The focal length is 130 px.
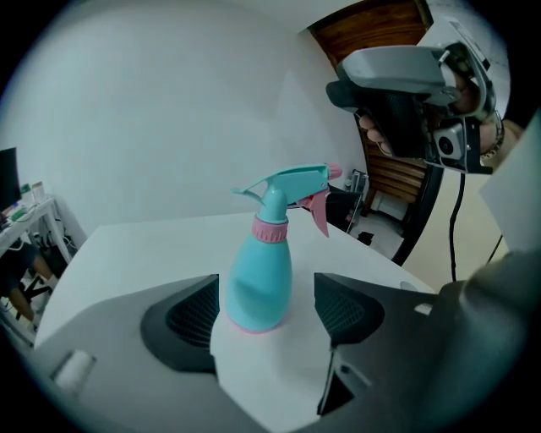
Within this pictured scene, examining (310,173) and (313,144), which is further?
(313,144)

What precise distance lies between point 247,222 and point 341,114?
6.598 ft

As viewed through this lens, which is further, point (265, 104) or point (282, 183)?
point (265, 104)

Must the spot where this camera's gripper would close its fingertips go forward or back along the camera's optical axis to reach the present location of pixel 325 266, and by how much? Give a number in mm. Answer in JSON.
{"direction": "forward", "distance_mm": 157}

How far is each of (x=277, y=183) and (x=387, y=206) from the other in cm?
459.7

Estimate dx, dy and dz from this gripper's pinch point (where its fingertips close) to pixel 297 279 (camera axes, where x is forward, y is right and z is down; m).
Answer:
(0.116, 0.044, 0.072)

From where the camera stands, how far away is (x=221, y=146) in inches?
35.28

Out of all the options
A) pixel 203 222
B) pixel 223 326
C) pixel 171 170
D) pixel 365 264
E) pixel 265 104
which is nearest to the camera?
pixel 223 326

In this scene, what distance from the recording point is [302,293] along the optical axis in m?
0.199

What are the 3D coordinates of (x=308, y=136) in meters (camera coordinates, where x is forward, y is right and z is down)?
(1.266, 0.428, -0.874)

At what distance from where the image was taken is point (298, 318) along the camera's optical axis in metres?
0.156

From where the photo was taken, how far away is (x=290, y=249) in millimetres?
313

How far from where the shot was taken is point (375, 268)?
0.271 metres

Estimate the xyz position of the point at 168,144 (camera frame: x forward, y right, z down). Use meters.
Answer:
(0.693, -0.726, -0.501)

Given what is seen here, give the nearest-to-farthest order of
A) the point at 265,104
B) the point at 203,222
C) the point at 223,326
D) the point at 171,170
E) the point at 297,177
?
the point at 297,177 → the point at 223,326 → the point at 203,222 → the point at 171,170 → the point at 265,104

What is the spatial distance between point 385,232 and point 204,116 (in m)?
3.641

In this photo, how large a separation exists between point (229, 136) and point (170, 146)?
0.453 m

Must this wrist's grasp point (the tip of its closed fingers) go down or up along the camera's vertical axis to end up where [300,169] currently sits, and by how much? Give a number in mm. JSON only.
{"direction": "up", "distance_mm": 87}

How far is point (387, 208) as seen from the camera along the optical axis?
305.4 cm

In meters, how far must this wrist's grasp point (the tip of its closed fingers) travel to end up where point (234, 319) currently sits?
0.085

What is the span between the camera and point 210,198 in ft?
3.359

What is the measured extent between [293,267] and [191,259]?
21.4 cm

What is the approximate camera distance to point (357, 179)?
1858 millimetres

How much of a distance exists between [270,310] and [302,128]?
59.54 inches

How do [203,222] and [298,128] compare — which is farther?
[298,128]

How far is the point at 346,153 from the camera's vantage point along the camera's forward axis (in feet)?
5.713

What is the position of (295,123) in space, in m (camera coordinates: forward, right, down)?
(1.122, 0.250, -0.921)
